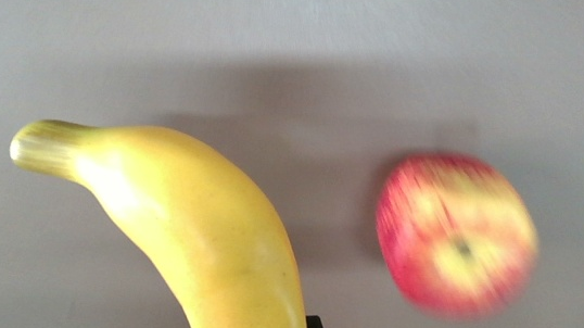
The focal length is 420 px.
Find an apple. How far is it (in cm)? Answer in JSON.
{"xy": [456, 232], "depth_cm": 18.0}
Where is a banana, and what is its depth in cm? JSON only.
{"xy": [186, 205], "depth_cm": 12.0}
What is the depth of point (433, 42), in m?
0.21
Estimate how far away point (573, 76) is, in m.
0.21
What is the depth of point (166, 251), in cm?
12.2
